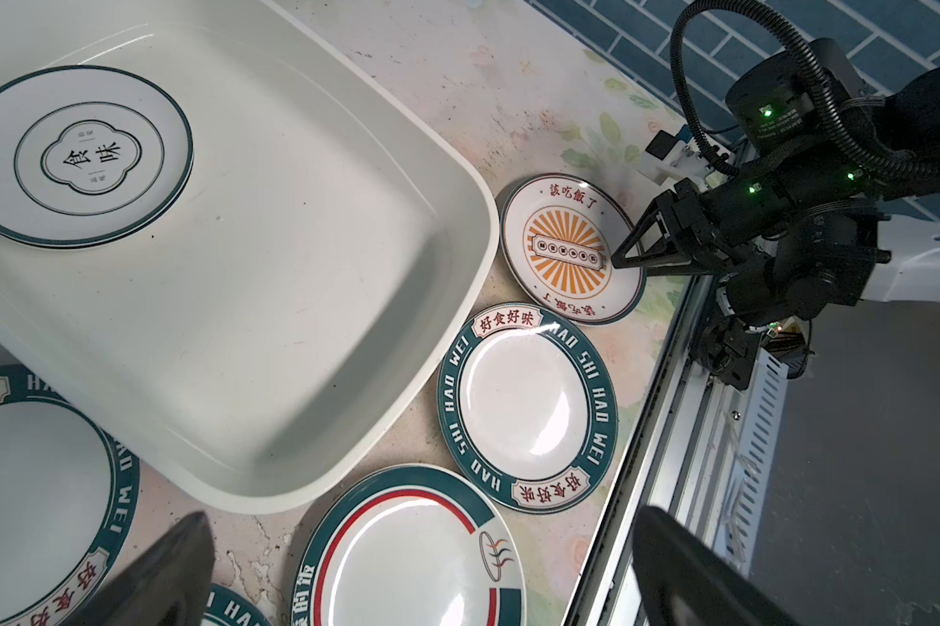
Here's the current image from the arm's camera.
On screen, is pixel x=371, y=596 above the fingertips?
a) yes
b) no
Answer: b)
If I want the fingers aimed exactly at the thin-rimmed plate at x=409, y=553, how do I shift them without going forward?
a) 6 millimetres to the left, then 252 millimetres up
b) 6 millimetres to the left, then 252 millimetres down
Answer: b)
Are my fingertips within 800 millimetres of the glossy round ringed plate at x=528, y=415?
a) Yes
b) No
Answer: a)
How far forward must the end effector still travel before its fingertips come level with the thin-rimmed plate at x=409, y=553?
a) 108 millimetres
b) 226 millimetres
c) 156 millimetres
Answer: c)
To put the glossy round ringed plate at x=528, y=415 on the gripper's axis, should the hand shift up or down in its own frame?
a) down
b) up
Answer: a)
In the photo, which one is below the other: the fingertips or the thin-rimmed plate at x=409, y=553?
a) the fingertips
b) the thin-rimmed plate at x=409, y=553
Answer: b)
